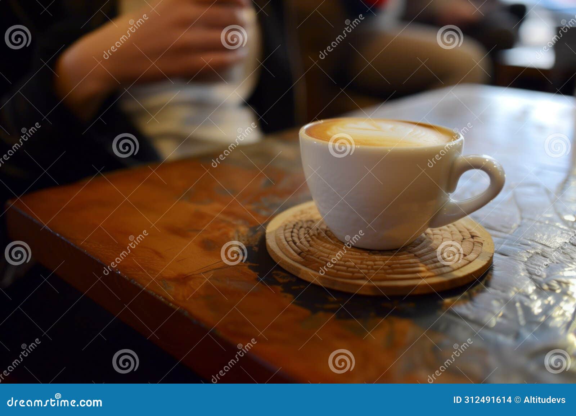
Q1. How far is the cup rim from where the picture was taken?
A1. 0.400 m

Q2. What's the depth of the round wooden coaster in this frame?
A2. 0.406 m

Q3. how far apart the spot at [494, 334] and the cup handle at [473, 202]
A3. 0.093 m

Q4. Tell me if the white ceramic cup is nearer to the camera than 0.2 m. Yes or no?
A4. no

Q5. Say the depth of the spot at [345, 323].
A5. 0.370 m

